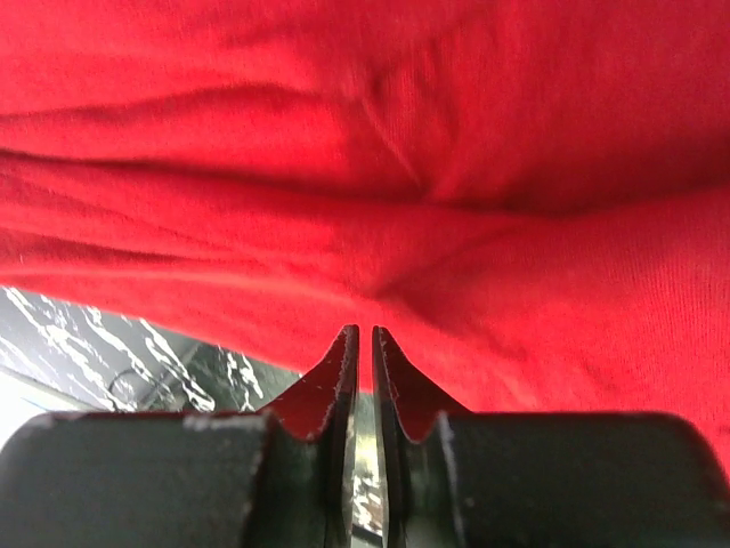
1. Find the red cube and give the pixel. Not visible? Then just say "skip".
skip
2. I need to know: is the red t-shirt seen at <342, 171> nearer the camera than the spot at <349, 38> is? Not visible? Then just say "skip".
no
